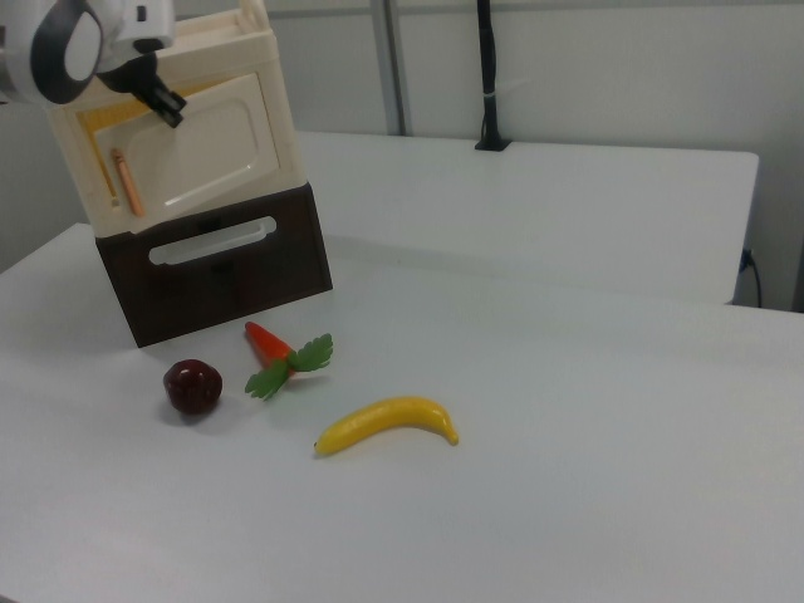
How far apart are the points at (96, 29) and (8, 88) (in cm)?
10.7
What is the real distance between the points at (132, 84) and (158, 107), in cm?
8.1
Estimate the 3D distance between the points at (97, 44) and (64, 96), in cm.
6.5
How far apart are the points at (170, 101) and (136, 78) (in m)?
0.06
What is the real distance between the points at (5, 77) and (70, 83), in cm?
5.9
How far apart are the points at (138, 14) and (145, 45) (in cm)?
3.4
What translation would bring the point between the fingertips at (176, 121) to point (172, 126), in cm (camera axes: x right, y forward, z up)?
-0.2, -1.1, -1.0
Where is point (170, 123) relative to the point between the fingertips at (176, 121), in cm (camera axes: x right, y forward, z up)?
-0.3, -1.8, -0.8
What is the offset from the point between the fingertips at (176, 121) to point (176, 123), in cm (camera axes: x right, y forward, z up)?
0.5, -1.8, -0.8
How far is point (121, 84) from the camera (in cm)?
92.2
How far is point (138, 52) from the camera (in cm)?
87.5
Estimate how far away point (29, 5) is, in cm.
73.5
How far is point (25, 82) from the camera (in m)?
0.75
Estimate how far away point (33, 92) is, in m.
0.76
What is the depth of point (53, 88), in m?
0.76
